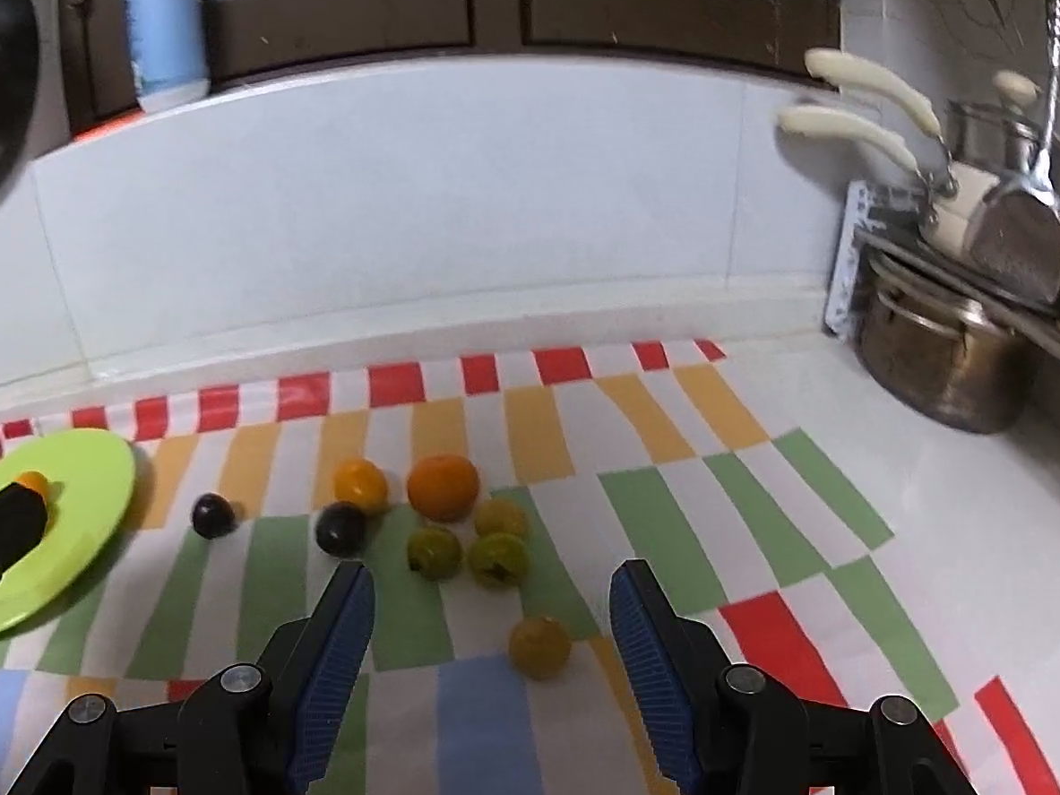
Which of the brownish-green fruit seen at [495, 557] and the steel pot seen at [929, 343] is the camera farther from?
steel pot
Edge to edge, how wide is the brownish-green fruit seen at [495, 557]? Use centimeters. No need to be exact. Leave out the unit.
3
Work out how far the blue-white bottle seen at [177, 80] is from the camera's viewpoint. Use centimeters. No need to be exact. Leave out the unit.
30
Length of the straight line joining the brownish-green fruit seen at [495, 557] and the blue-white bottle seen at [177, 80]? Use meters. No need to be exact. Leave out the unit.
0.39
